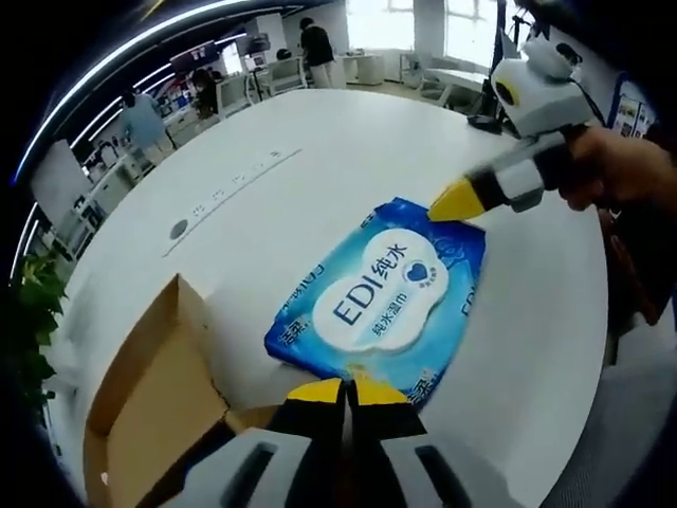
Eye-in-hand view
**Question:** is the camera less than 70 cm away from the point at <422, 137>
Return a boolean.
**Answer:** true

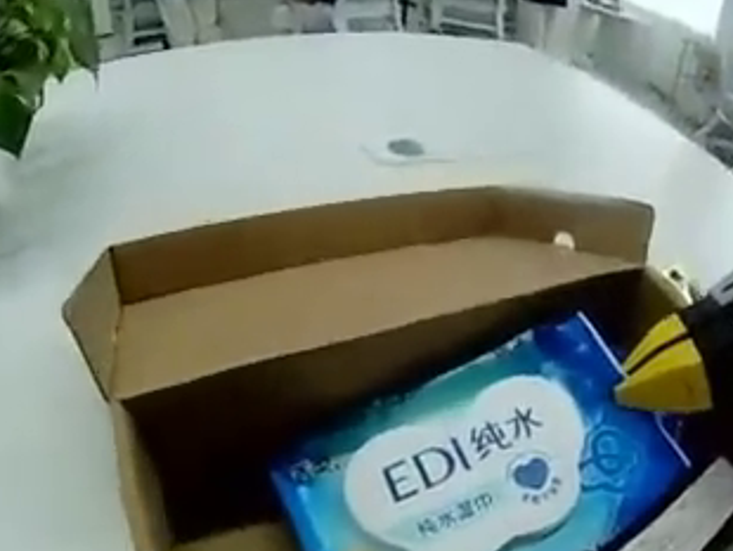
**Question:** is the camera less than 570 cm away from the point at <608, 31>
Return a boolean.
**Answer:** true

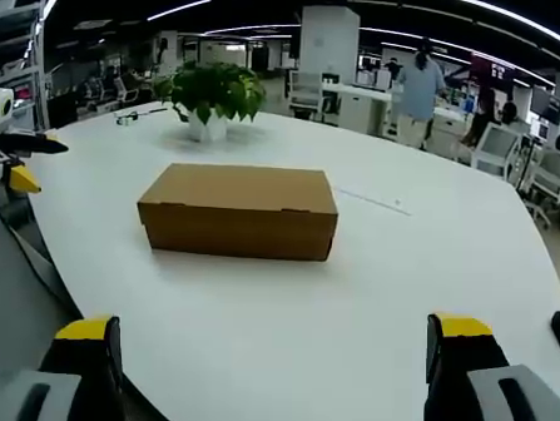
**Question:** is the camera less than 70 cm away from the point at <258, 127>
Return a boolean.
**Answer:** false

